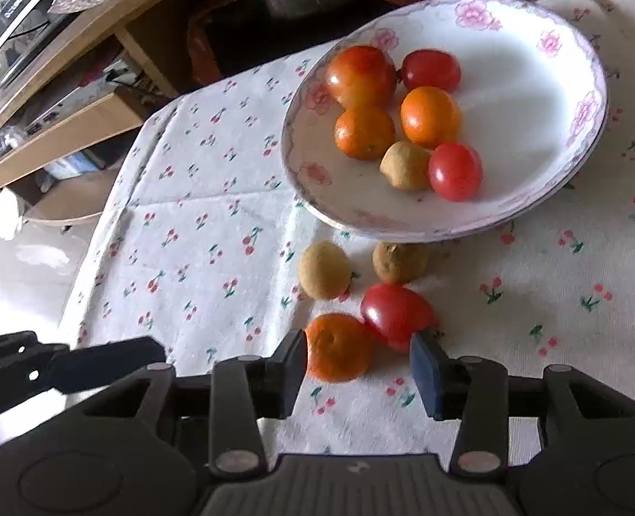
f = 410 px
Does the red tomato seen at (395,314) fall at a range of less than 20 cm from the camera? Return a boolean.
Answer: True
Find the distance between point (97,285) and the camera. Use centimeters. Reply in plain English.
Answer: I'd estimate 31 cm.
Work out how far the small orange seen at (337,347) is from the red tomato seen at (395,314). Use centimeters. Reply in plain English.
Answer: approx 3 cm
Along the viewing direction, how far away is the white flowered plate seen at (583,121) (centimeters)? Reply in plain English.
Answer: I'd say 15 cm.
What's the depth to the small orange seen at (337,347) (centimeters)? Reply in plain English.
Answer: Close to 17 cm.
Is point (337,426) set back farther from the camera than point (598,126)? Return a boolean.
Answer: True
